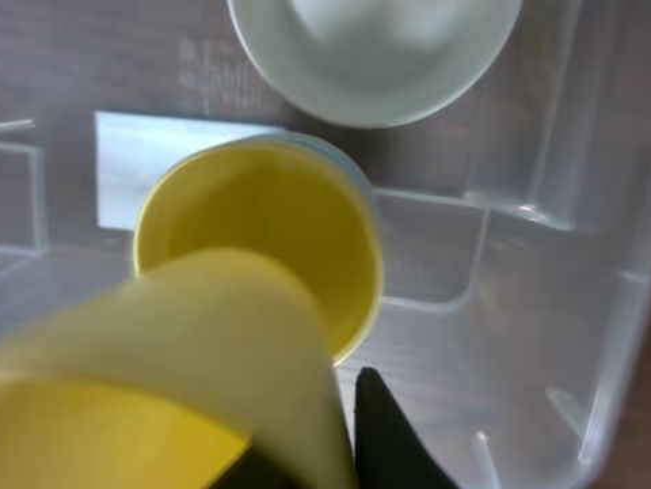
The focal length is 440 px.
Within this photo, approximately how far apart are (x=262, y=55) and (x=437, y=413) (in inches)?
9.70

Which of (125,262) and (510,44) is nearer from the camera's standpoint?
(510,44)

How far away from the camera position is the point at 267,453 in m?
0.063

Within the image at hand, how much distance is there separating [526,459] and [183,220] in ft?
0.942

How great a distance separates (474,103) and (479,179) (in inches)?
1.70

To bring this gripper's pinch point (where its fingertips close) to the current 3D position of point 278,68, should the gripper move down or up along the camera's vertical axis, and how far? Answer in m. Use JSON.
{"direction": "up", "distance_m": 0.113}

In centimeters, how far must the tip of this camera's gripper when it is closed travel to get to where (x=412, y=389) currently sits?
21.7

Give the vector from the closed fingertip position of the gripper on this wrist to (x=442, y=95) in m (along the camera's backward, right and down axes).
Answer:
(-0.092, 0.048, -0.098)

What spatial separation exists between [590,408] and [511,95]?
0.680 ft

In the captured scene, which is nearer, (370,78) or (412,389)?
(370,78)

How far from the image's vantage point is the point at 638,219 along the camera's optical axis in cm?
25.1

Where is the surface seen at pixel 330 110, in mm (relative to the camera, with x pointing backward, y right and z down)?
(-192, 2, -59)

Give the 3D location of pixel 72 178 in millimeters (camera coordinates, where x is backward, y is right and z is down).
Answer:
(-282, -161, -42)

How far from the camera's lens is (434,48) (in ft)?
0.720

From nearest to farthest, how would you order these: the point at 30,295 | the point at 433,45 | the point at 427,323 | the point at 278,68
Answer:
the point at 278,68, the point at 433,45, the point at 427,323, the point at 30,295

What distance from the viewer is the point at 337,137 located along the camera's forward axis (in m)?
0.257

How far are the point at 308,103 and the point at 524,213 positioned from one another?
14.9 cm

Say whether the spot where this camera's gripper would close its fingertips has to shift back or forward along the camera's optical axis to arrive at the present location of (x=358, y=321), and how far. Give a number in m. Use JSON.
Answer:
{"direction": "forward", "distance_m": 0.051}

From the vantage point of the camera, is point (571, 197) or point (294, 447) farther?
point (571, 197)

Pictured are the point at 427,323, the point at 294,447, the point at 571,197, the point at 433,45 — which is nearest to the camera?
the point at 294,447

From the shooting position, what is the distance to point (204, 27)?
248 mm

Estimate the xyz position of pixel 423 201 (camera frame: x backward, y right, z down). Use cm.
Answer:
(-26.3, 5.9, -2.6)

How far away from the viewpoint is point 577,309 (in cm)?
26.9

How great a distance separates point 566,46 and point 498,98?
0.043 meters

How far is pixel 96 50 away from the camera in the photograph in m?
0.260

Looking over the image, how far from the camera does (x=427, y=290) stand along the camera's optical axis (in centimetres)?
27.6

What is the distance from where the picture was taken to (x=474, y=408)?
293 mm
